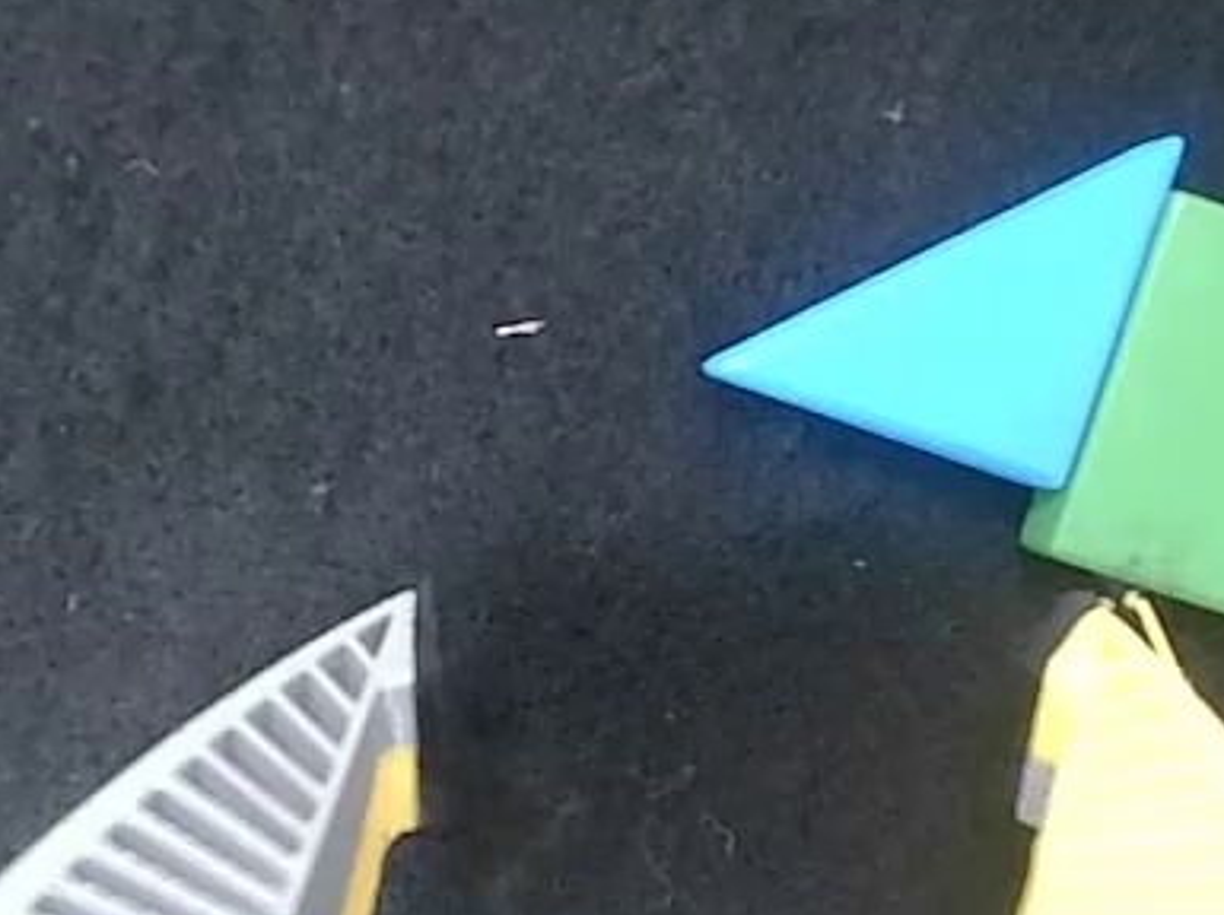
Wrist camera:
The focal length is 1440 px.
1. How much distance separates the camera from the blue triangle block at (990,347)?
Approximately 0.128 metres.
